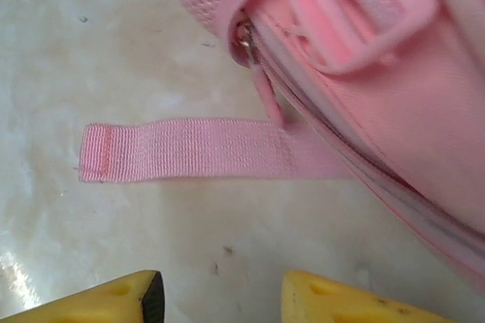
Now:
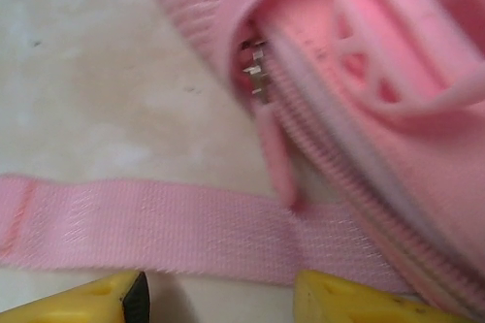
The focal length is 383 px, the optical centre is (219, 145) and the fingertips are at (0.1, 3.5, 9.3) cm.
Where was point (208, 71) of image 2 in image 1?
[216, 37]
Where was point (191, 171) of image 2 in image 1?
[214, 108]
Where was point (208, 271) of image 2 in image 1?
[231, 173]
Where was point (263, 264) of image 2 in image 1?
[267, 166]
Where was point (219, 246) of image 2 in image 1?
[238, 157]
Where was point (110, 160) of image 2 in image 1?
[157, 106]
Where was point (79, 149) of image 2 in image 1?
[134, 101]
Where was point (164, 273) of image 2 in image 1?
[203, 176]
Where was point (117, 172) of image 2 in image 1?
[164, 114]
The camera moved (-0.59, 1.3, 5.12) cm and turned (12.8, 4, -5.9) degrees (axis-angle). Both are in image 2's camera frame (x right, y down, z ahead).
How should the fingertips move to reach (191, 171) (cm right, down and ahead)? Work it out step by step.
Match in image 1: (214, 108)
Lens distortion: small
Corrected for the turn = (214, 108) rotated by (-12.8, -4, 5.9) degrees = (186, 192)
Disparity in y = 192 - 171 = 21 px
Pixels from centre = 192 - 145 = 47 px
Depth = (focal length * move down - pixels from centre * move ahead) / disparity = (383 * 1.3 - 47 * 5.12) / 21 = (497.9 - 240.64) / 21 = 257.26 / 21 = 12.3 cm
Right of the camera = (x - centre x) * depth / focal length = (191 - 219) * 12.3 / 383 = -0.9 cm
Down from the camera = (y - centre y) * depth / focal length = (171 - 145) * 12.3 / 383 = 0.8 cm
From the fingertips = (right, down, depth) - fingertips = (-0.9, 0.8, 12.3) - (0.1, 3.5, 9.3) = (-1.0, -2.7, 3.0) cm
Between the fingers? no
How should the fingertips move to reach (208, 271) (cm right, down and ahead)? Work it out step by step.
Match in image 1: (231, 173)
Lens distortion: small
Corrected for the turn = (231, 173) rotated by (-12.8, -4, 5.9) degrees = (197, 262)
Disparity in x = 197 - 208 = -11 px
Pixels from centre = 197 - 219 = -22 px
Depth = (focal length * move right - pixels from centre * move ahead) / disparity = (383 * (-0.59) - (-22) * 5.12) / (-11) = (-225.97 - (-112.64)) / (-11) = -113.33 / (-11) = 10.3 cm
Right of the camera = (x - centre x) * depth / focal length = (208 - 219) * 10.3 / 383 = -0.3 cm
Down from the camera = (y - centre y) * depth / focal length = (271 - 145) * 10.3 / 383 = 3.4 cm
From the fingertips = (right, down, depth) - fingertips = (-0.3, 3.4, 10.3) - (0.1, 3.5, 9.3) = (-0.4, -0.1, 1.0) cm
Between the fingers? maybe
